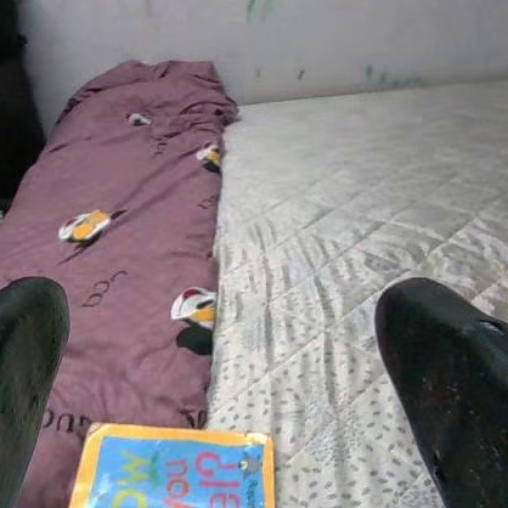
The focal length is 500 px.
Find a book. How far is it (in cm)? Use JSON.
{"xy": [165, 498], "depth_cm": 43.5}
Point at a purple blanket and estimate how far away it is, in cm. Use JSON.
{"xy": [111, 216], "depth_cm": 88.6}
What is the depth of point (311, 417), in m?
0.508
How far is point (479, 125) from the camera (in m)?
1.071
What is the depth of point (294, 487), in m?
0.450
